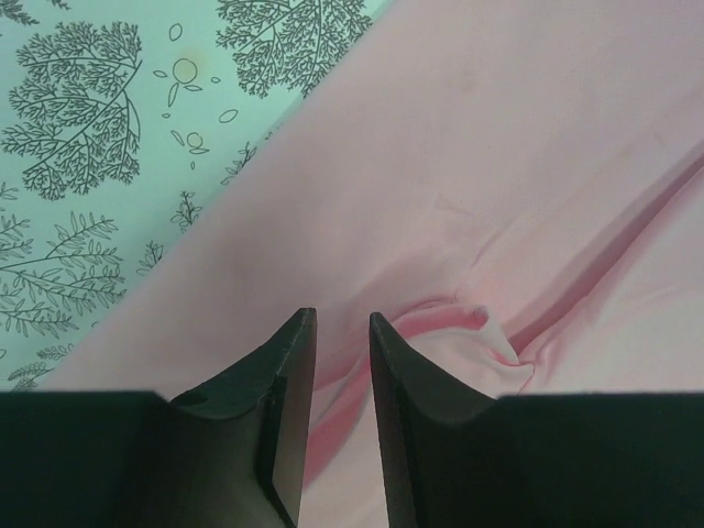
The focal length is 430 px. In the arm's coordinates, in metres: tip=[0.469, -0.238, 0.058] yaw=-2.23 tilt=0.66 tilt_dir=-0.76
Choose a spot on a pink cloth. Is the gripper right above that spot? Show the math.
Pink cloth: at (492, 156)
Going straight down, the gripper lands at: (333, 290)
Offset right in the picture ≈ 0.065 m
Offset up in the picture ≈ 0.057 m
Picture right, in the arm's axes = (cos(yaw), sin(yaw)) = (cos(-2.23), sin(-2.23)) = (-0.612, -0.790)
Picture up, in the arm's axes = (-sin(yaw), cos(yaw)) = (0.790, -0.612)
Move = offset right × picture right + offset up × picture up = 0.065 × (-0.612, -0.790) + 0.057 × (0.790, -0.612) = (0.005, -0.086) m
Target = tip + move = (0.469, -0.238) + (0.005, -0.086) = (0.474, -0.324) m
Length of the move = √(0.005² + (-0.086)²) = 0.086 m
Lined up (within 0.02 m)? 0.086 ≥ 0.02, so no
